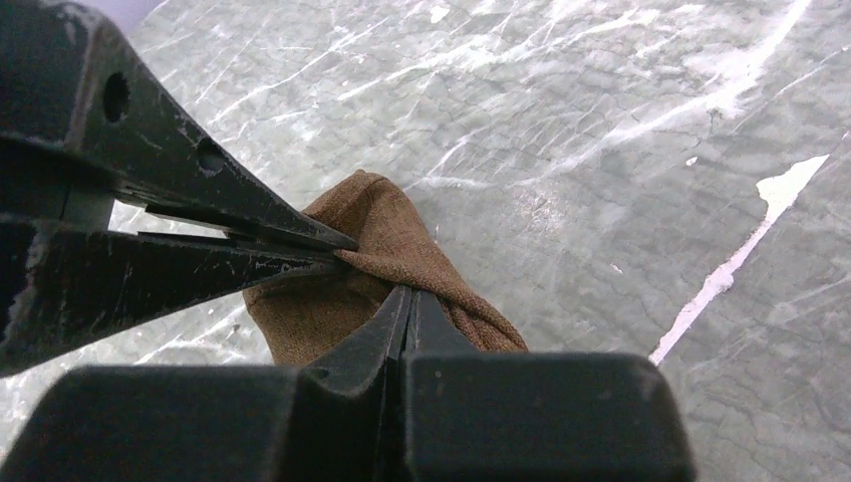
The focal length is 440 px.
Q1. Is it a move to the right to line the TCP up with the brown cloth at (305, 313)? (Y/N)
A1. N

